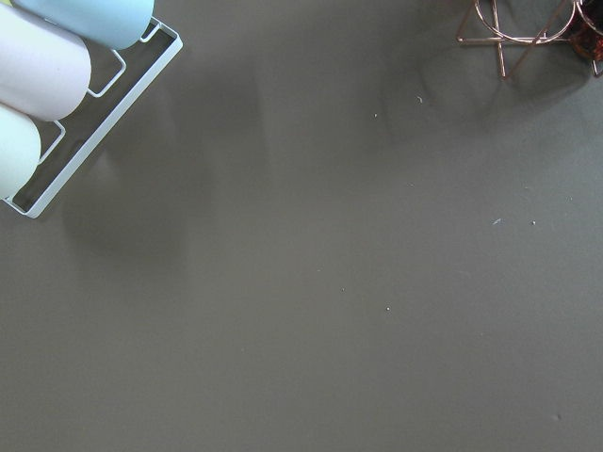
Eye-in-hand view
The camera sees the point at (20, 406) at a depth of 37.3 cm.
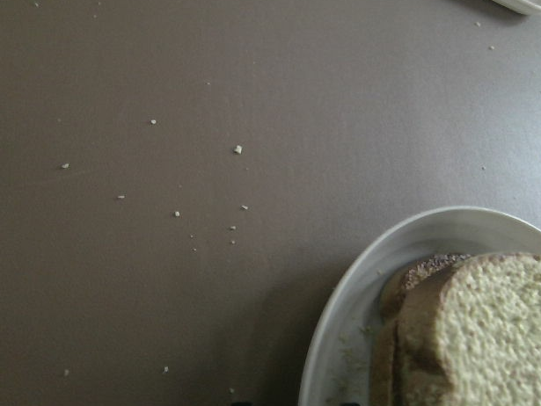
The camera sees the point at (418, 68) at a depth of 26.0 cm.
